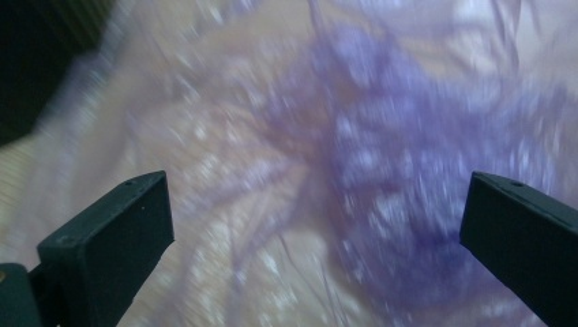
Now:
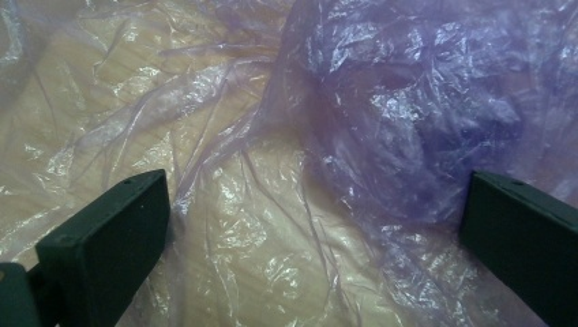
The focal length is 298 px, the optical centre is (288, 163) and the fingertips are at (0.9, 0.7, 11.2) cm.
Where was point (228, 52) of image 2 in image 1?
[272, 147]
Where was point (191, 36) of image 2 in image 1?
[244, 132]
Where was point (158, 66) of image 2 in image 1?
[219, 156]
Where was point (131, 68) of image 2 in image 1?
[198, 158]
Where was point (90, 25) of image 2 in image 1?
[168, 120]
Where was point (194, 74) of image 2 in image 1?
[246, 164]
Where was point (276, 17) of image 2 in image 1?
[310, 122]
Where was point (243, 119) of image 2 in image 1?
[282, 207]
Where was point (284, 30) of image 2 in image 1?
[315, 135]
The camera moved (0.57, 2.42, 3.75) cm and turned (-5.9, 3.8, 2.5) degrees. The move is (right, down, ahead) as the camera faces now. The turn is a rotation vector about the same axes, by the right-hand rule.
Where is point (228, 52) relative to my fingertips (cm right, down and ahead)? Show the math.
Match in image 1: (272, 147)
Lens distortion: small
Without the rotation = (272, 147) rotated by (5.9, -3.8, -2.5) degrees = (250, 117)
Parallax in y = 117 − 52 = 65 px
Pixels from centre = 117 − 163 = -46 px
Depth = (focal length × move down − pixels from centre × move ahead) ÷ parallax = (298 × 2.42 − (-46) × 3.75) ÷ 65 = (721.16 − (-172.5)) ÷ 65 = 893.66 ÷ 65 = 13.7 cm
Right of the camera = (x − centre x) × depth ÷ focal length = (228 − 288) × 13.7 ÷ 298 = -2.8 cm
Down from the camera = (y − centre y) × depth ÷ focal length = (52 − 163) × 13.7 ÷ 298 = -5.1 cm
From the fingertips = (right, down, depth) − fingertips = (-2.8, -5.1, 13.7) − (0.9, 0.7, 11.2) = (-3.7, -5.8, 2.5) cm
If I closed now, would that point be between the fingertips? no
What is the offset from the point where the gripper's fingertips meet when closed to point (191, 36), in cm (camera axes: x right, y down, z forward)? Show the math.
Match in image 1: (244, 132)
Lens distortion: small
Without the rotation = (244, 132) rotated by (5.9, -3.8, -2.5) degrees = (221, 102)
Parallax in y = 102 − 36 = 66 px
Pixels from centre = 102 − 163 = -61 px
Depth = (focal length × move down − pixels from centre × move ahead) ÷ parallax = (298 × 2.42 − (-61) × 3.75) ÷ 66 = (721.16 − (-228.75)) ÷ 66 = 949.91 ÷ 66 = 14.4 cm
Right of the camera = (x − centre x) × depth ÷ focal length = (191 − 288) × 14.4 ÷ 298 = -4.7 cm
Down from the camera = (y − centre y) × depth ÷ focal length = (36 − 163) × 14.4 ÷ 298 = -6.1 cm
From the fingertips = (right, down, depth) − fingertips = (-4.7, -6.1, 14.4) − (0.9, 0.7, 11.2) = (-5.6, -6.8, 3.2) cm
If I closed now, would that point be between the fingertips? no
